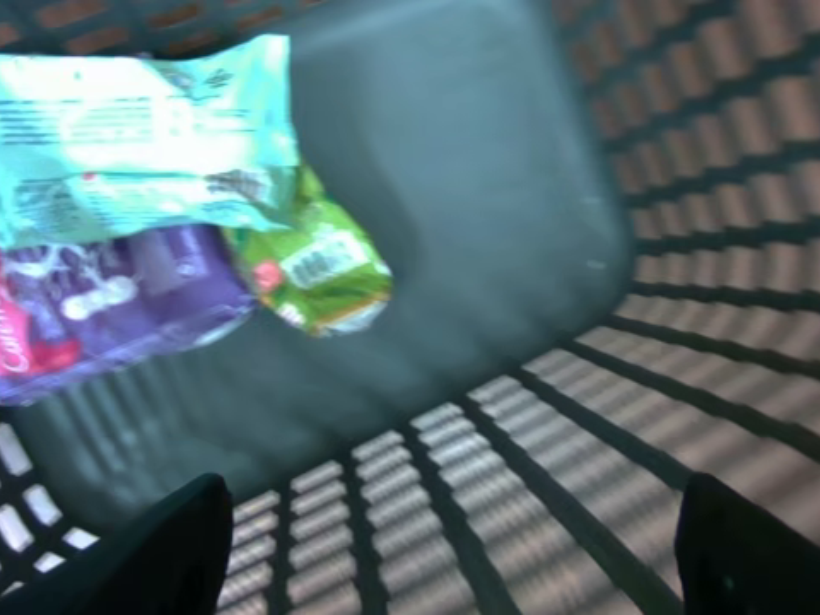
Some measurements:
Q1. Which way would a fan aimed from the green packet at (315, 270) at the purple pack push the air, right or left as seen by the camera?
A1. left

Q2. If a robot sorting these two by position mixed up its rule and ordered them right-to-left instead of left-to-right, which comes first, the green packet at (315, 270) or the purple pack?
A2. the green packet

